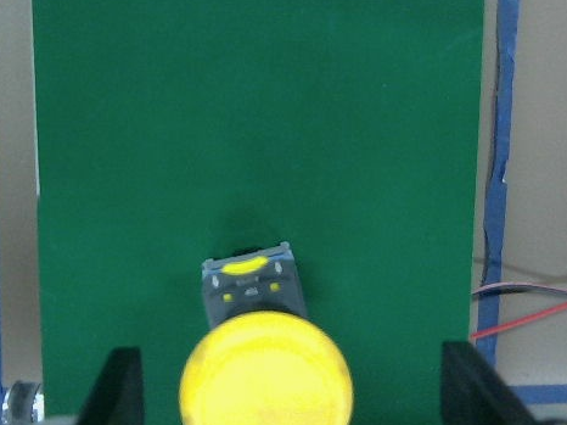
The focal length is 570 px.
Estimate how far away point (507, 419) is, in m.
0.111
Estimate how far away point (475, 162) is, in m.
0.192
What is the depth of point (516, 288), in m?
0.272
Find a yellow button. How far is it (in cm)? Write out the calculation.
Location: (264, 385)
Edges: (181, 381), (351, 381)
Size in pixels = 351 − 181 = 170 px
Actual size ≈ 4.7 cm
Depth = focal length × actual size ÷ size in pixels = 570 × 4.7 ÷ 170 = 15.8 cm
